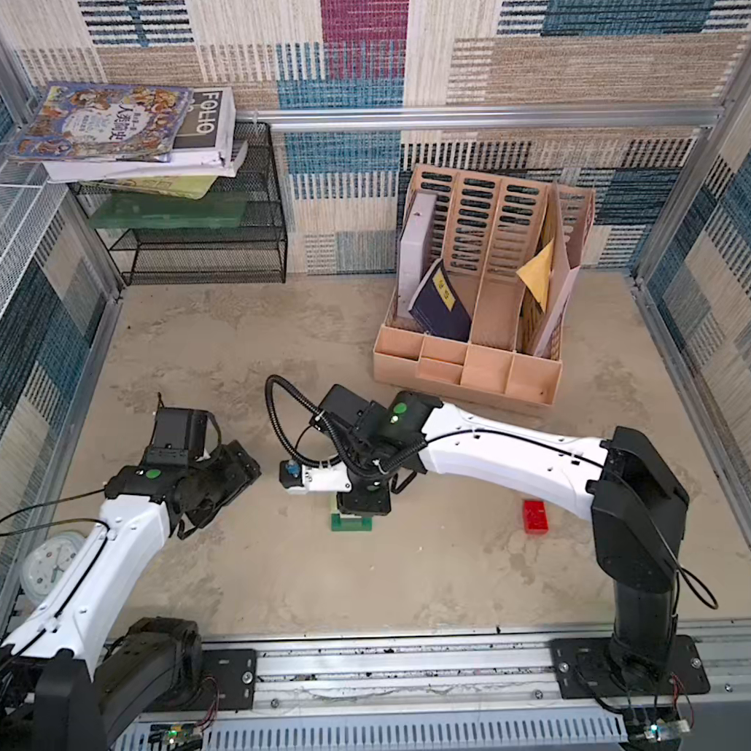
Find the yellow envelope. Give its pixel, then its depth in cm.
(536, 275), 88.0 cm
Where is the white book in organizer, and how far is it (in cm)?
(415, 239), 99.2 cm
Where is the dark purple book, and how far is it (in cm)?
(437, 305), 104.3 cm
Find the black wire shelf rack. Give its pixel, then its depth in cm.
(233, 227), 95.2 cm
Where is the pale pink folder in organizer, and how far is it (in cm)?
(547, 344), 95.2 cm
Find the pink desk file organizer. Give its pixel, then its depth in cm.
(488, 267), 118.0 cm
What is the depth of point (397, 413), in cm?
61.1
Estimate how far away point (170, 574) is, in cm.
84.4
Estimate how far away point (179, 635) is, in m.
0.652
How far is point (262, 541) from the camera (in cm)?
87.3
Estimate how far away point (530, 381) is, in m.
0.996
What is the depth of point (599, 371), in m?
1.075
